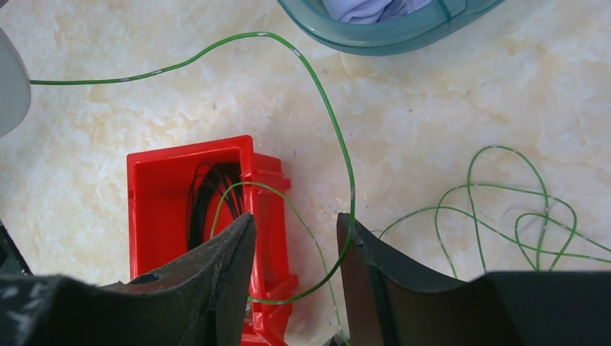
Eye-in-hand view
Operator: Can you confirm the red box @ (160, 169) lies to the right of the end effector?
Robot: Nope.
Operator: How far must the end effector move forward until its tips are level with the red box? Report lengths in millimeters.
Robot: 99
